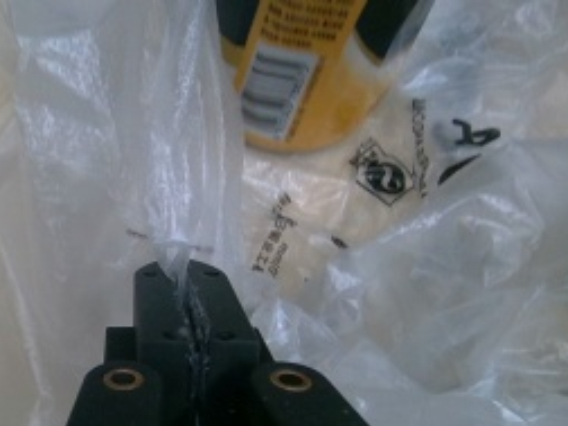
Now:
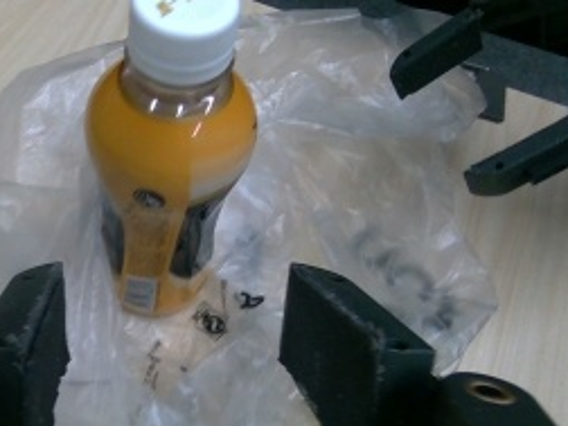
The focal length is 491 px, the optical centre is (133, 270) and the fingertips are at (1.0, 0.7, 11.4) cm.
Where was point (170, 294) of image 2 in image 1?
[326, 102]
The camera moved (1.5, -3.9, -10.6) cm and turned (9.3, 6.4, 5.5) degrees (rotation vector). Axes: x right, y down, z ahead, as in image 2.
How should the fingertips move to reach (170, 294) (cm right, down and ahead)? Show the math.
Same point in image 1: (326, 102)
Lens distortion: small
Without the rotation = (326, 102) rotated by (-9.3, -6.4, -5.5) degrees = (247, 177)
Disparity in y = 177 − 294 = -117 px
Pixels from centre = 177 − 270 = -93 px
Depth = (focal length × move down − pixels from centre × move ahead) ÷ disparity = (491 × (-3.9) − (-93) × (-10.6)) ÷ (-117) = (-1914.9 − 985.8) ÷ (-117) = -2900.7 ÷ (-117) = 24.8 cm
Right of the camera = (x − centre x) × depth ÷ focal length = (170 − 133) × 24.8 ÷ 491 = 1.9 cm
Down from the camera = (y − centre y) × depth ÷ focal length = (294 − 270) × 24.8 ÷ 491 = 1.2 cm
Offset = (right, down, depth) − fingertips = (1.9, 1.2, 24.8) − (1.0, 0.7, 11.4) = (0.9, 0.5, 13.4) cm
Between the fingers? no
